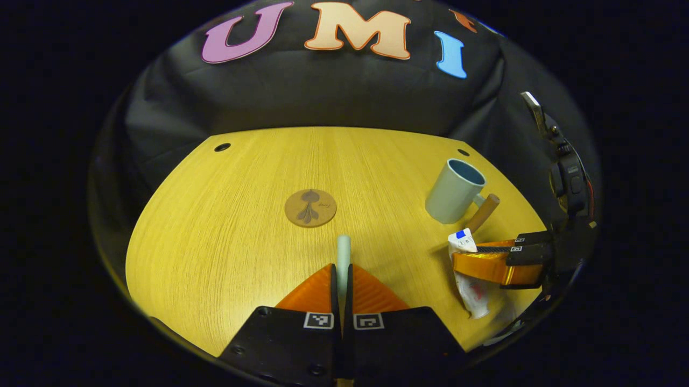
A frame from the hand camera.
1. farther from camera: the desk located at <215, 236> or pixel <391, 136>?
pixel <391, 136>
